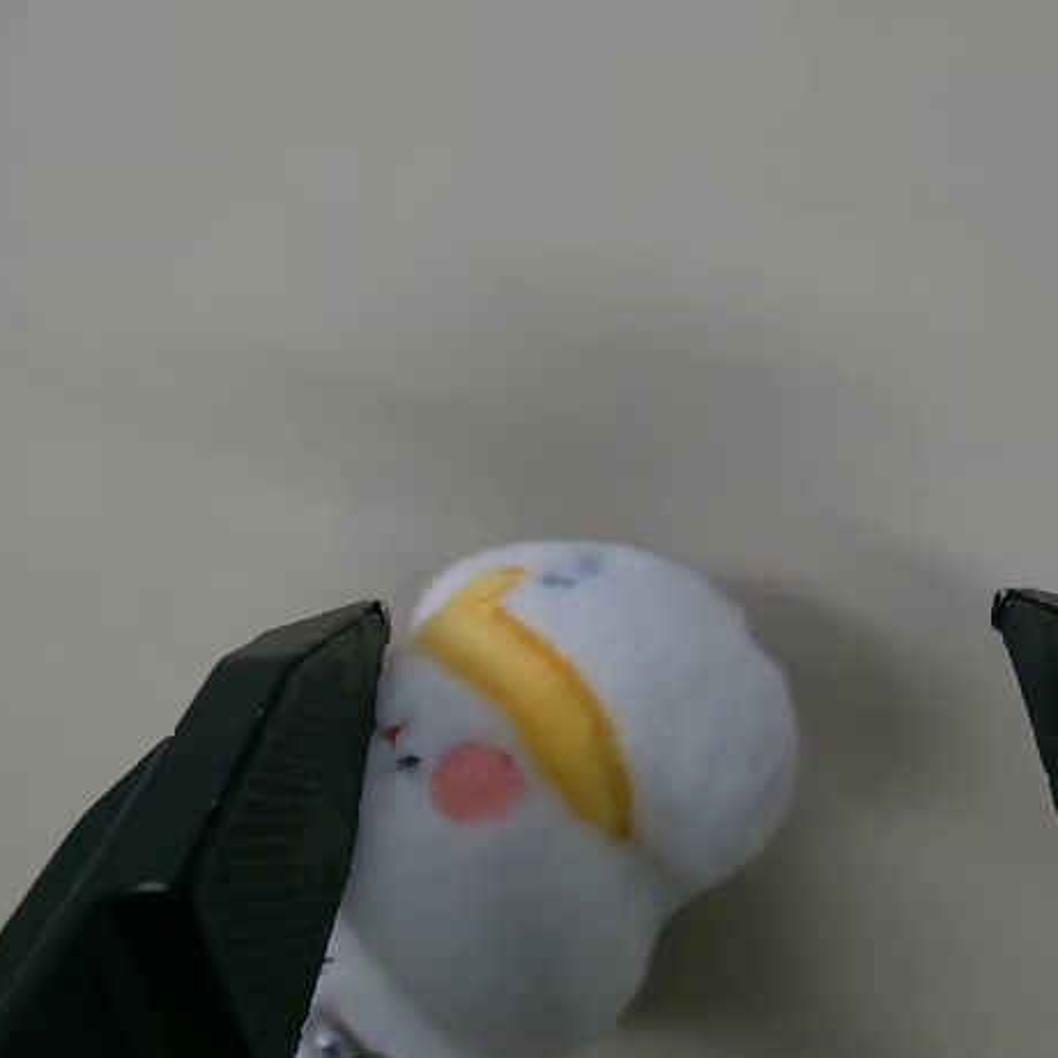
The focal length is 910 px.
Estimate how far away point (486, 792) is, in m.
0.090
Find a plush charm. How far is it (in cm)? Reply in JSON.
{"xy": [560, 792], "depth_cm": 9.0}
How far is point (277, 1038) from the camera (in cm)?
6.8
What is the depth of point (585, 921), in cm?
9.0
